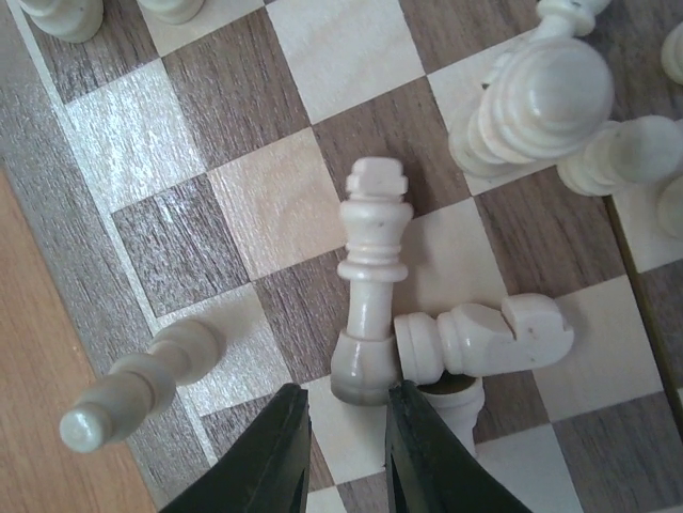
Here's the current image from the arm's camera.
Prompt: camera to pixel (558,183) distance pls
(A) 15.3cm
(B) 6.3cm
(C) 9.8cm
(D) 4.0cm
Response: C

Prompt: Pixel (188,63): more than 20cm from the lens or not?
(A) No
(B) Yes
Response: A

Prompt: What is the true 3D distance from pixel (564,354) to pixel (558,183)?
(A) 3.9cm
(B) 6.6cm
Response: A

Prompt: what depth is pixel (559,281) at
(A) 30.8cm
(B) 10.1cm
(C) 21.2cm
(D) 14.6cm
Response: B

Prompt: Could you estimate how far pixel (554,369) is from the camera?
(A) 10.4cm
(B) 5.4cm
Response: A

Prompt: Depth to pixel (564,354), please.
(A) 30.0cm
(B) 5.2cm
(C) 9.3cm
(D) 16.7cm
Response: C

